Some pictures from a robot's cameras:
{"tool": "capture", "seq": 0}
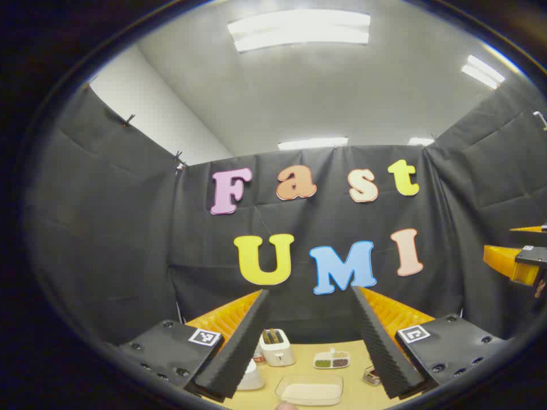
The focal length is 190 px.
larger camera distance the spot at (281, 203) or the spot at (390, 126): The spot at (390, 126)
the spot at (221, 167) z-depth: 1.35 meters
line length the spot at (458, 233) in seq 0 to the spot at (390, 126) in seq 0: 2.69 meters
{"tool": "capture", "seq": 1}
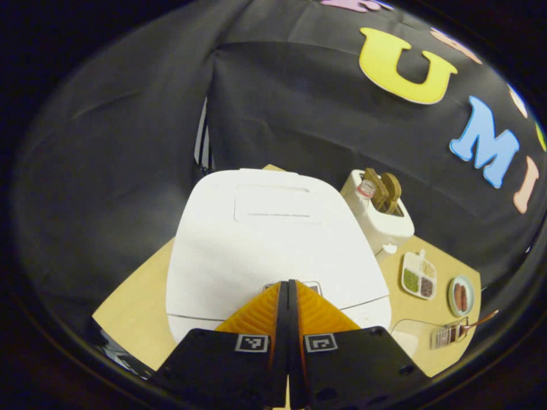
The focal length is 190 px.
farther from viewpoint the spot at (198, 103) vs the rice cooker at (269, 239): The spot at (198, 103)
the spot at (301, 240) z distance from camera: 0.21 meters
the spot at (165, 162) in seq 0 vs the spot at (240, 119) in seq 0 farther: The spot at (240, 119) in seq 0
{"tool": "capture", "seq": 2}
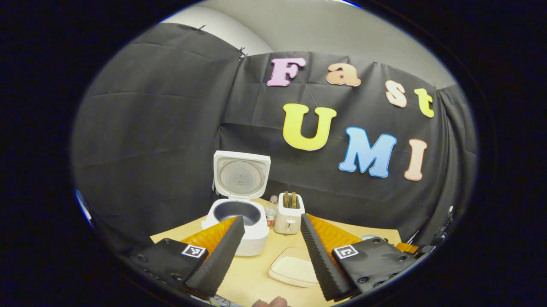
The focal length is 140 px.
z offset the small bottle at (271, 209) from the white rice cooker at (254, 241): 0.26 meters
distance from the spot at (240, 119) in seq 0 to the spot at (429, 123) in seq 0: 3.21 meters
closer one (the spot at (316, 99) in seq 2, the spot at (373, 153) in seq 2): The spot at (373, 153) in seq 2
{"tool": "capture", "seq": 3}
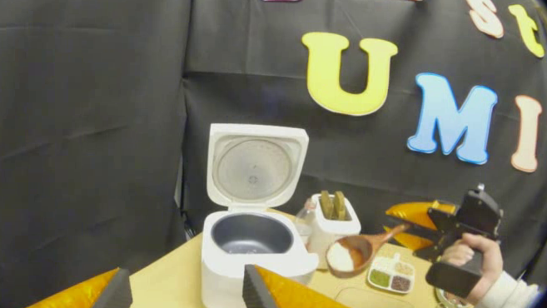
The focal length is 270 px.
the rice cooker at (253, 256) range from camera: 0.53 meters
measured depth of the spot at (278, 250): 0.72 meters
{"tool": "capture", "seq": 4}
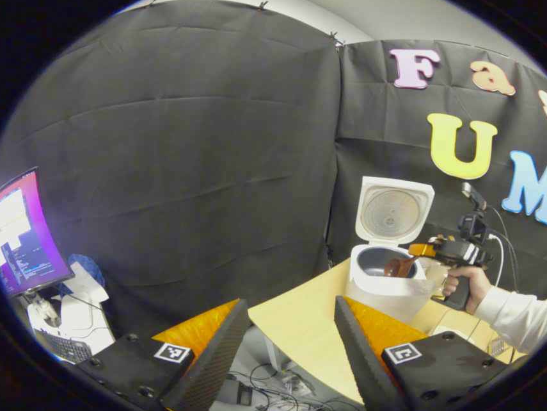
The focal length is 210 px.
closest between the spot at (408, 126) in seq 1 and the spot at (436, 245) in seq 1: The spot at (408, 126) in seq 1
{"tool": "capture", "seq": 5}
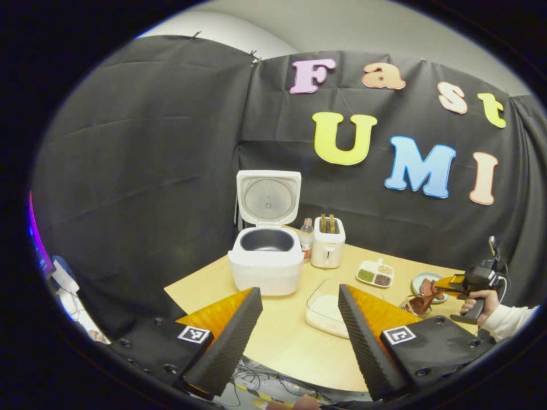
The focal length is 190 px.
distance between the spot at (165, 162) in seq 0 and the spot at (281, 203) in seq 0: 1.05 meters
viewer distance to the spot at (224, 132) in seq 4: 0.77 meters
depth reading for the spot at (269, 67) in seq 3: 1.05 meters
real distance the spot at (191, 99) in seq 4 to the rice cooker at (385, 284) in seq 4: 0.96 meters
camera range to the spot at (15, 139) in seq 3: 0.49 meters
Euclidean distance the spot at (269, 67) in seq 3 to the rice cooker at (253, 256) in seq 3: 0.84 meters
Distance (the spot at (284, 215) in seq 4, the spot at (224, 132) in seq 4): 0.57 meters
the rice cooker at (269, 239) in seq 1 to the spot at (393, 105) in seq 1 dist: 0.60 meters
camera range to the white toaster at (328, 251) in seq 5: 0.72 meters
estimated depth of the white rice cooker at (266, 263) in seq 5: 0.54 meters
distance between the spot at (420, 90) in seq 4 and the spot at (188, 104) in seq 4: 1.10 meters
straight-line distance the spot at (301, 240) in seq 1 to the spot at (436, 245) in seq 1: 0.92 meters
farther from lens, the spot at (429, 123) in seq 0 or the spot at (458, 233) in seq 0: The spot at (429, 123) in seq 0
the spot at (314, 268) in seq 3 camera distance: 0.52 meters
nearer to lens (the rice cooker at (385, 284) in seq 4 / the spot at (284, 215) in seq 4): The rice cooker at (385, 284) in seq 4
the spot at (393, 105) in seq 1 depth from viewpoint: 0.40 meters
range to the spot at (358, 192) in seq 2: 0.78 meters
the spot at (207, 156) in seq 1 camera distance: 0.88 meters
